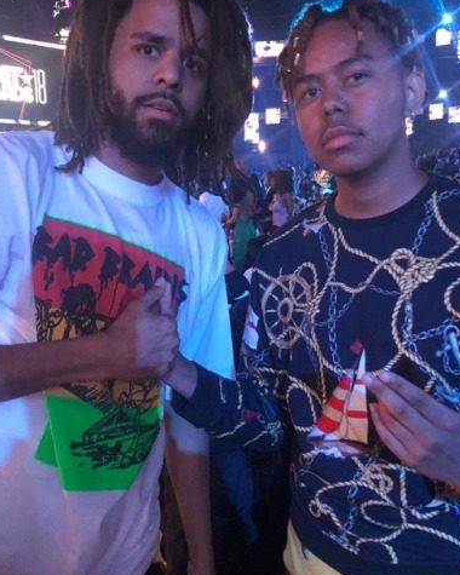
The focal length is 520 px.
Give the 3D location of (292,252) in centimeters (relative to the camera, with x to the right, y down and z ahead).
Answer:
(18, -10, 146)

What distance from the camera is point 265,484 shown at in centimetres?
221

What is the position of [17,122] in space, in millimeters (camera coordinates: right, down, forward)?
(-3295, -2549, 8194)

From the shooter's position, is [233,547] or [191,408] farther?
[233,547]

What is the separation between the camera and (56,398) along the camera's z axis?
1203 mm

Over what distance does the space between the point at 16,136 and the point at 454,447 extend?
47.0 inches

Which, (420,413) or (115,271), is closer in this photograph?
(420,413)

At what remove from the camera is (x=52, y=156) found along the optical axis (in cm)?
131

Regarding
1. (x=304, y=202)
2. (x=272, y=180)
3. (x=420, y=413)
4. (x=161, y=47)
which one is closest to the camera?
(x=420, y=413)

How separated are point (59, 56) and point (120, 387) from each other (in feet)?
28.9

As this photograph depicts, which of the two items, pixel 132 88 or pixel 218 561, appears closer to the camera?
pixel 132 88

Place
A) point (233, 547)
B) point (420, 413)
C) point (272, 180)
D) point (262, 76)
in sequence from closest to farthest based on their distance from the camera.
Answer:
point (420, 413) < point (233, 547) < point (272, 180) < point (262, 76)

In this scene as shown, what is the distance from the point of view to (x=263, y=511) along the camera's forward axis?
7.24 ft

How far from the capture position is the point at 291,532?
1.49 meters

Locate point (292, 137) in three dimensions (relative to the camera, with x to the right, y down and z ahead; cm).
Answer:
(337, -808, 2824)

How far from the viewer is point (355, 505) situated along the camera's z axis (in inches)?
49.0

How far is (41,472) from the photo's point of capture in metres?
1.18

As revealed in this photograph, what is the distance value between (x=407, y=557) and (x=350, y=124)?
1.05m

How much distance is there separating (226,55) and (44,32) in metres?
9.25

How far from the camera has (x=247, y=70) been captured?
1.74 meters

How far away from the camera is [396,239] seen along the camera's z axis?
1274 millimetres

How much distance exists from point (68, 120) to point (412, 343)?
106cm

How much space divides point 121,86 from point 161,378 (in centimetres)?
77
